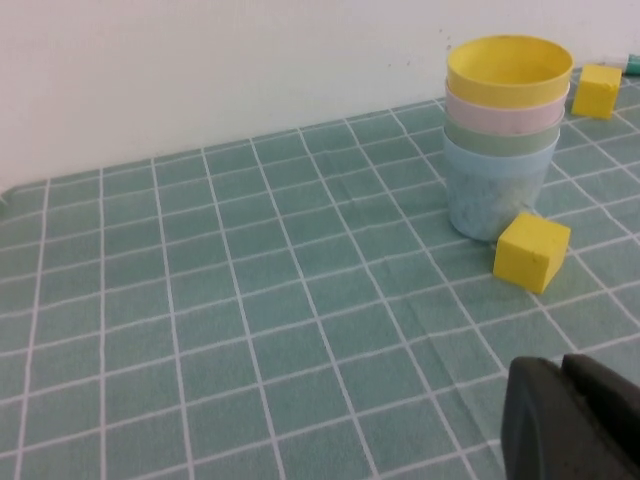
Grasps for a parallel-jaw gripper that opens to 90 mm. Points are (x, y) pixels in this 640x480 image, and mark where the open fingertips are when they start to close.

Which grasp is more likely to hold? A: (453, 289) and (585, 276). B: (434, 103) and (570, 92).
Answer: B

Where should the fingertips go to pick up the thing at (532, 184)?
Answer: [[434, 102], [574, 98]]

